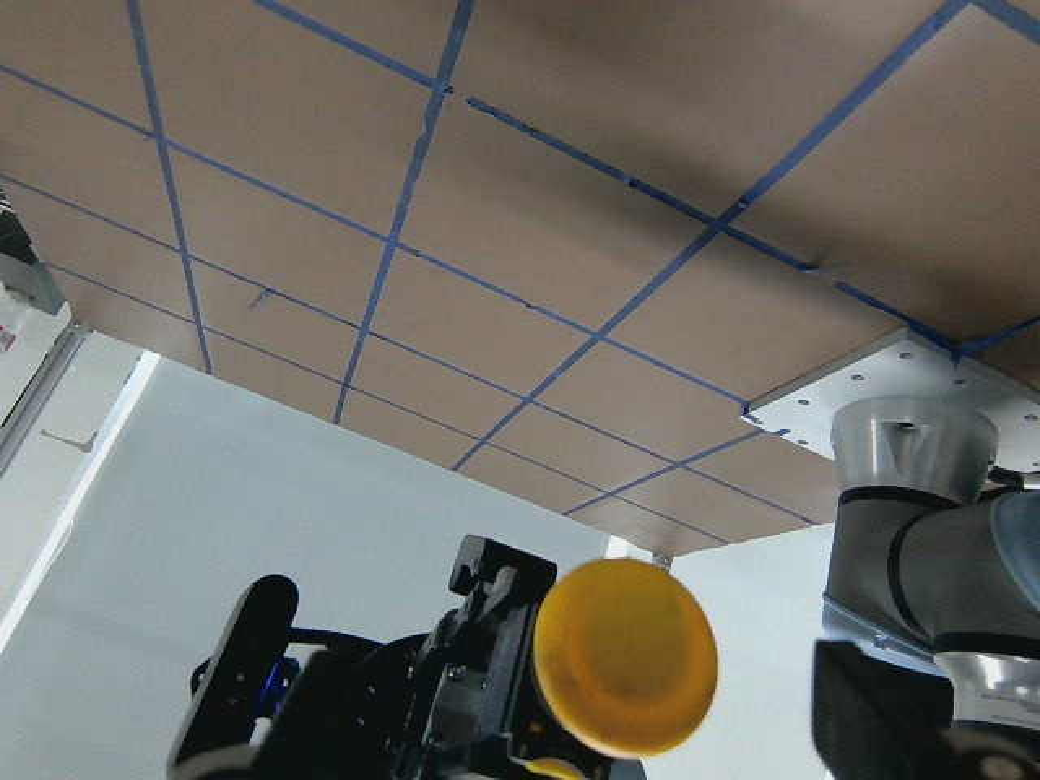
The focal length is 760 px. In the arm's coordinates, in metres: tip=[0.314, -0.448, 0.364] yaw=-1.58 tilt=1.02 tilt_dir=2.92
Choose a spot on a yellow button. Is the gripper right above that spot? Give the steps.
Yellow button: pixel (626, 662)
Going straight down, the gripper lands at: (578, 662)
Offset right in the picture: about 0.009 m
Offset up in the picture: about 0.003 m
Picture right, in the arm's axes = (cos(yaw), sin(yaw)) = (cos(-1.58), sin(-1.58)) = (-0.009, -1.000)
Picture up, in the arm's axes = (-sin(yaw), cos(yaw)) = (1.000, -0.009)
Move = offset right * picture right + offset up * picture up = 0.009 * (-0.009, -1.000) + 0.003 * (1.000, -0.009) = (0.003, -0.009) m
Target = tip + move = (0.314, -0.448) + (0.003, -0.009) = (0.317, -0.457) m
Distance to move = sqrt(0.003^2 + (-0.009)^2) = 0.009 m
Lined up (within 0.02 m)? 0.009 < 0.02, so yes
